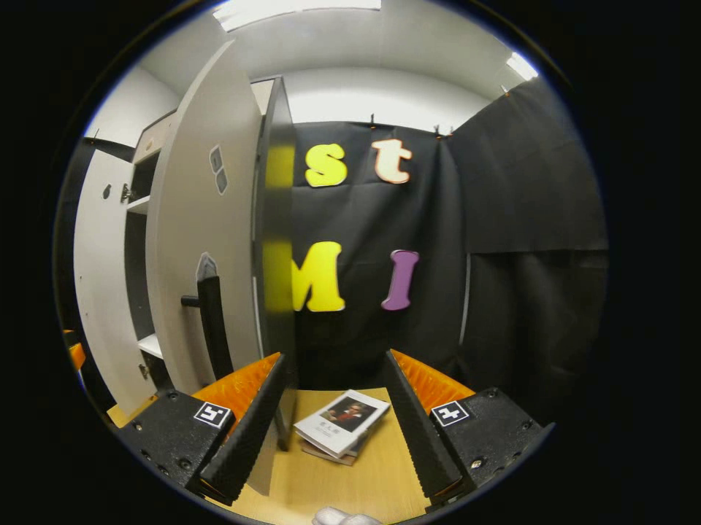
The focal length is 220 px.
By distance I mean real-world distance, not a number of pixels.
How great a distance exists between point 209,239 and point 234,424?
22.5cm

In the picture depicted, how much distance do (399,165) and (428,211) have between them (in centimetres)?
28.4

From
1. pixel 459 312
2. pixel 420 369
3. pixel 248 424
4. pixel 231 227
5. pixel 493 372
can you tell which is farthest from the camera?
pixel 459 312

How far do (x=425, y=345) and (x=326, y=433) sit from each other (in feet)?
2.406

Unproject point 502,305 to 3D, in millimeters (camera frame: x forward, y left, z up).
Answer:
(751, -660, -185)

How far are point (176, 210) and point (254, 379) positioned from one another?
0.177 meters

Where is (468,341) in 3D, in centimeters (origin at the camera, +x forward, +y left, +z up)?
(91.1, -60.3, -42.7)

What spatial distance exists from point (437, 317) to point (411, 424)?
998 mm

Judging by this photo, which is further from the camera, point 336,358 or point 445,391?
point 336,358

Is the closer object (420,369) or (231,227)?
(420,369)

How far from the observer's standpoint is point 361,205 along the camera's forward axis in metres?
0.895

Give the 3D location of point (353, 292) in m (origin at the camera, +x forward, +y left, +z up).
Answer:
(0.909, -0.011, -0.141)

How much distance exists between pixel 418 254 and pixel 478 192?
472 mm

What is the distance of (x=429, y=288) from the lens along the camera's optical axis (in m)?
0.959

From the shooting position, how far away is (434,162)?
3.098 feet

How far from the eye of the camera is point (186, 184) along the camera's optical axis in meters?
0.155

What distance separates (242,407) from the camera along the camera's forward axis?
0.070 m

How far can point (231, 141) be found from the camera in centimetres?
22.7

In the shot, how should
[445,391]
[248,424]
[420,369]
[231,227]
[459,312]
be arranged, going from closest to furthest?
[248,424] → [445,391] → [420,369] → [231,227] → [459,312]

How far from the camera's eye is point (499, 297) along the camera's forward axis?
30.18 inches

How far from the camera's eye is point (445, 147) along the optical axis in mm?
944

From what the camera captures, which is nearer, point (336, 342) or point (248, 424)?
point (248, 424)

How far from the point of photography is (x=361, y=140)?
88.5 centimetres
